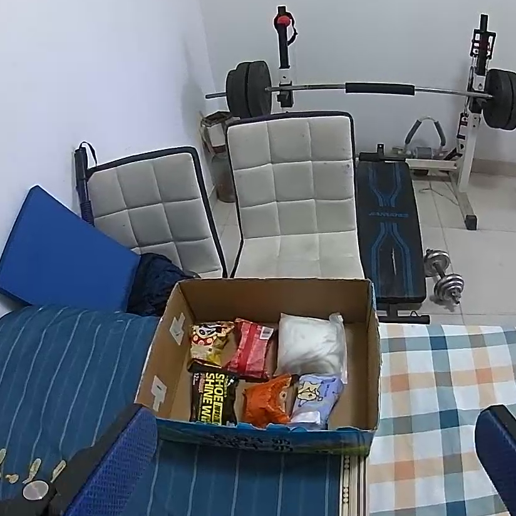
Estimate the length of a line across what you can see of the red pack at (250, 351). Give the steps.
Actual size ~ 9.2 cm
Edges: (244, 376), (257, 324)
Size in pixels = sqrt((257 - 244)**2 + (376 - 324)**2) = 54 px
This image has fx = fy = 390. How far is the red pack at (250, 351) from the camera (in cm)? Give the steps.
Distance = focal length * actual size / size in pixels = 390 * 9.2 / 54 = 66.4 cm
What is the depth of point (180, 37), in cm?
147.1
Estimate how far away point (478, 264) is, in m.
1.76
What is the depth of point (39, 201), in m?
0.79
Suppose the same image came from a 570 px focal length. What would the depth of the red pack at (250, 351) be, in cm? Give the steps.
Distance = focal length * actual size / size in pixels = 570 * 9.2 / 54 = 97.1 cm
